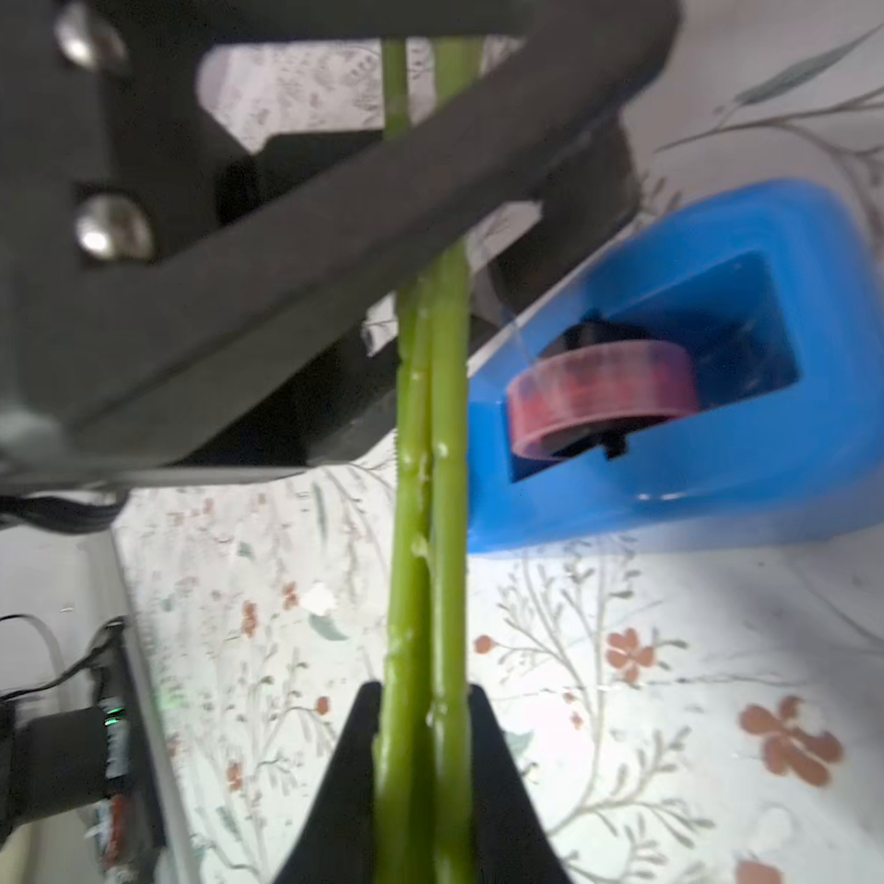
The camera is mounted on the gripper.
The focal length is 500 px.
From the wrist camera view, is the flowered table cover at column 857, row 707 on the gripper's left side? Format: JSON Answer: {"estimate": false}
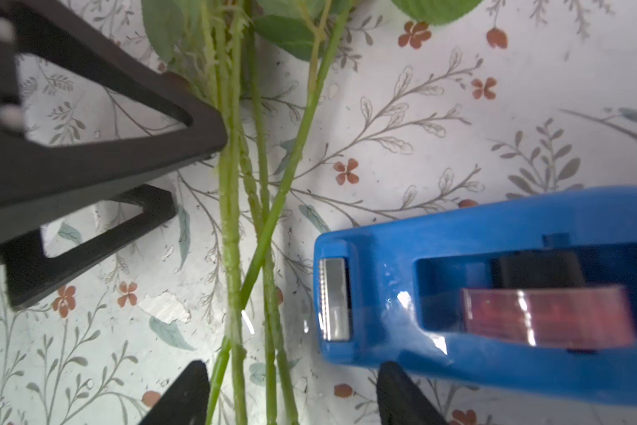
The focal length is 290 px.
From the wrist camera view, is the blue tape dispenser at column 543, row 293 on the gripper's left side? Format: JSON Answer: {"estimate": false}
